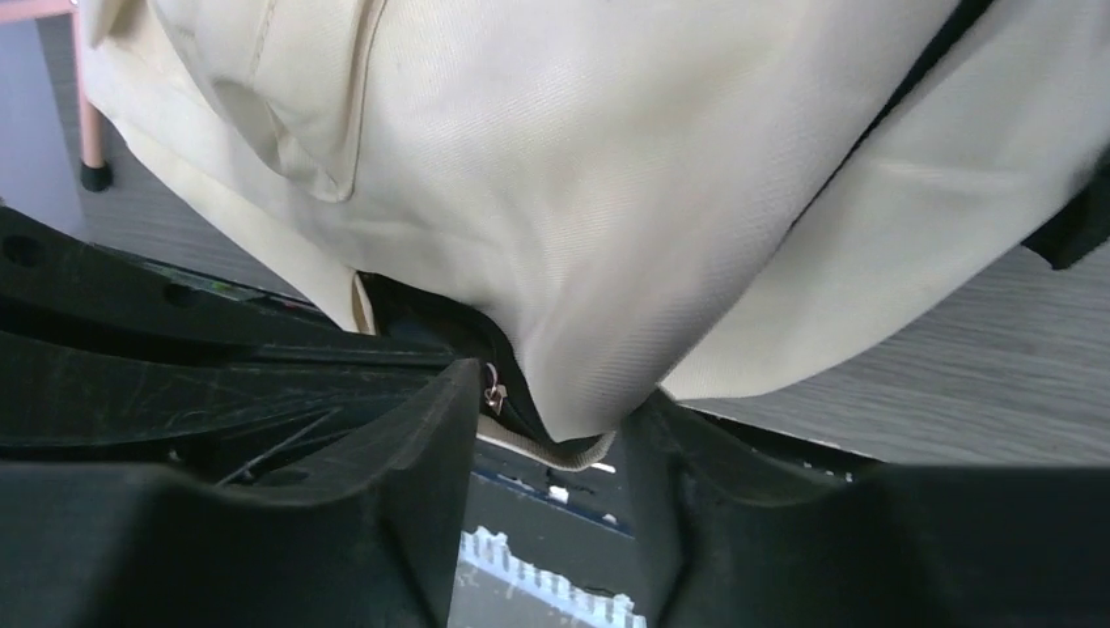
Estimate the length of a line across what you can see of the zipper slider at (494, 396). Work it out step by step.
Physical size ≈ 1.4 cm
Endpoints: (494, 414), (496, 370)
Size in the image = √((496 - 494)² + (414 - 370)²) = 44 px
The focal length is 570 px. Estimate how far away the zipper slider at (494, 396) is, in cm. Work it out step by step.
Distance from the camera = focal length · physical size / size in the image = 570 · 1.4 / 44 = 18.1 cm
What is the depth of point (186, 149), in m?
0.244
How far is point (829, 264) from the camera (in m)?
0.157
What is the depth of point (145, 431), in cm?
12.8
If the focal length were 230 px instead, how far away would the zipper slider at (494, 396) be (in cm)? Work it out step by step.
Distance from the camera = focal length · physical size / size in the image = 230 · 1.4 / 44 = 7.3 cm
